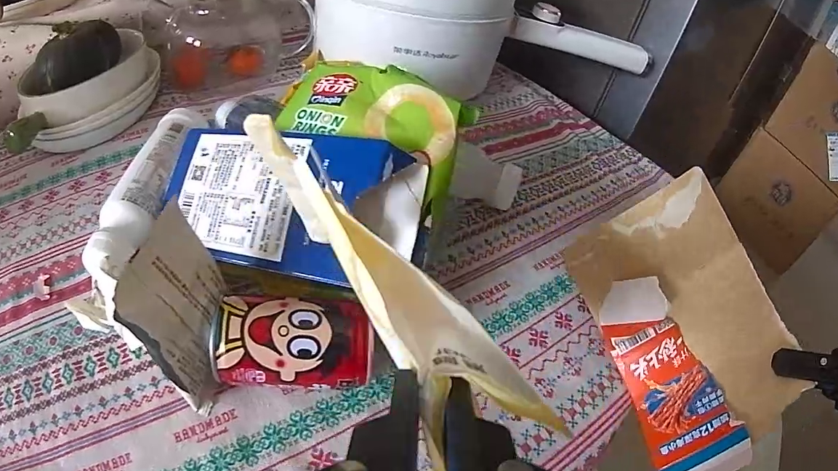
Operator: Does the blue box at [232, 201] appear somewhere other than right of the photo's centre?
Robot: yes
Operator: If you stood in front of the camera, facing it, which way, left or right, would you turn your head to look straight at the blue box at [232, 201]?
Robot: right
